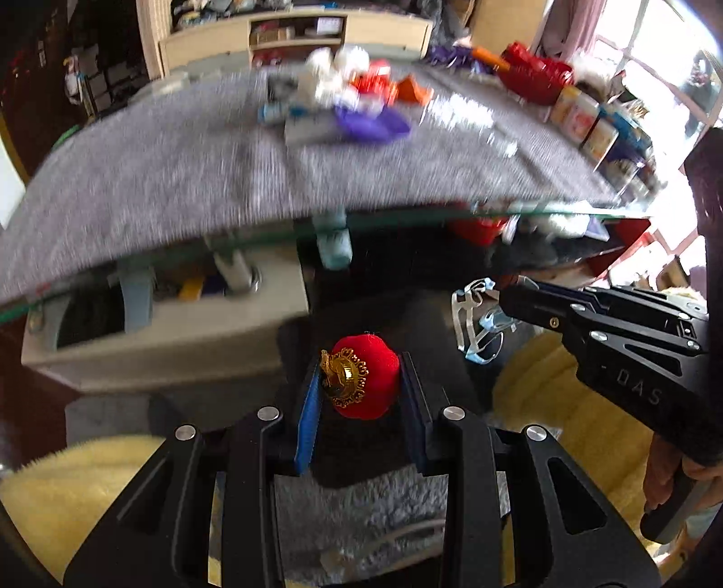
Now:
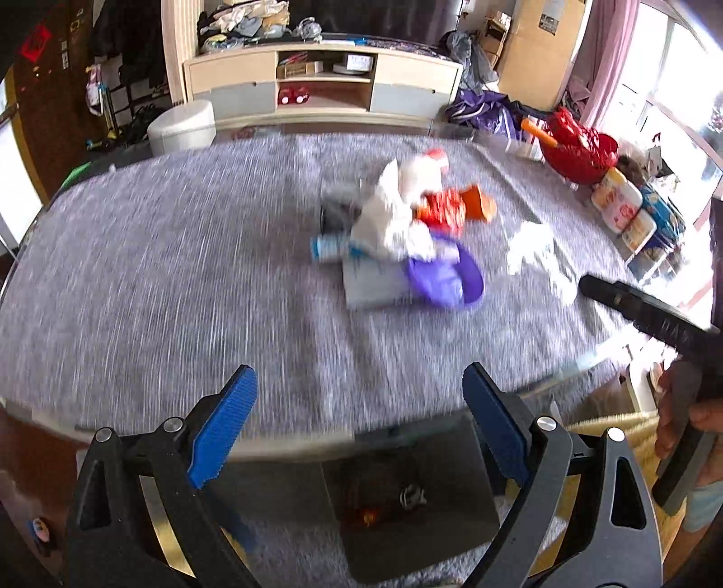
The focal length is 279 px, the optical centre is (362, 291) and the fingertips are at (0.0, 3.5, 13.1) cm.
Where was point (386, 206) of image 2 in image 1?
[315, 70]
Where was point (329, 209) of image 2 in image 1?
[276, 88]
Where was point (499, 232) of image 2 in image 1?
[435, 111]
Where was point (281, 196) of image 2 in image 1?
[243, 100]
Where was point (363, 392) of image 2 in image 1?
[290, 191]
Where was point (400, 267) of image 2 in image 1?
[332, 117]
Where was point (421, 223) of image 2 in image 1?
[350, 89]
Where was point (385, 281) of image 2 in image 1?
[318, 128]
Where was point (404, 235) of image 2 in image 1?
[332, 92]
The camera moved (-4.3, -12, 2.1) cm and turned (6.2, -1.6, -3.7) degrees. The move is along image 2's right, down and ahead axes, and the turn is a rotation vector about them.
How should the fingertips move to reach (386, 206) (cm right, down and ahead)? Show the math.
In image 1: (315, 70)
Lens distortion: too large to triangulate
Depth by eye ≈ 19.2 cm
Right of the camera ≈ 1.7 cm
Down from the camera ≈ -6.0 cm
Offset = (right, down, depth) - fingertips = (1.7, -6.0, 19.2) - (0.0, 3.5, 13.1) = (1.7, -9.5, 6.1) cm
Between the fingers? no
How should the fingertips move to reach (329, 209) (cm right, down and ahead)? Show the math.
In image 1: (276, 88)
Lens distortion: too large to triangulate
Depth by eye ≈ 21.0 cm
Right of the camera ≈ -2.6 cm
Down from the camera ≈ -6.4 cm
Offset = (right, down, depth) - fingertips = (-2.6, -6.4, 21.0) - (0.0, 3.5, 13.1) = (-2.6, -9.9, 7.9) cm
Between the fingers? no
